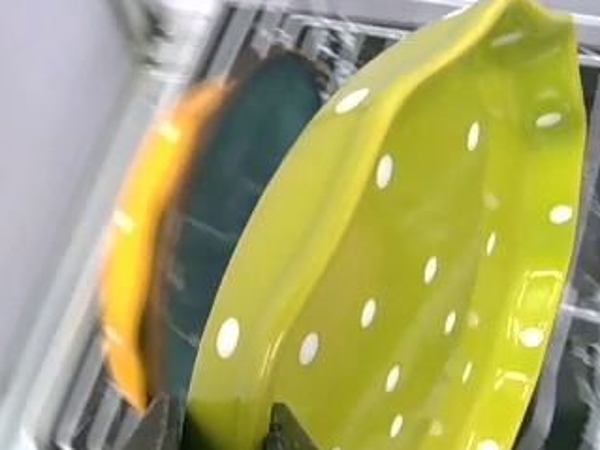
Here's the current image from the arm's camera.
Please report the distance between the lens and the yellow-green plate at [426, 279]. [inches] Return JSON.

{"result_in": 8.7}

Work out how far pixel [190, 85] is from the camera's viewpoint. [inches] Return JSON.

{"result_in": 24.0}

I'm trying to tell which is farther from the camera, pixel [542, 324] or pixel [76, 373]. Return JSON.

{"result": "pixel [76, 373]"}

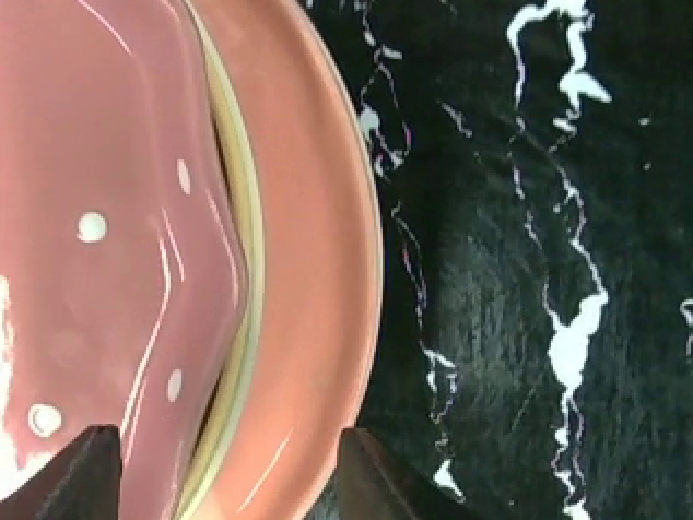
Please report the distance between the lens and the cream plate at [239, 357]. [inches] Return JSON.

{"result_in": 6.5}

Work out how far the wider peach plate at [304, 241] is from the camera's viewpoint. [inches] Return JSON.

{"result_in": 7.8}

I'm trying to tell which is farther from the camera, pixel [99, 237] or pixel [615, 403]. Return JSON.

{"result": "pixel [615, 403]"}

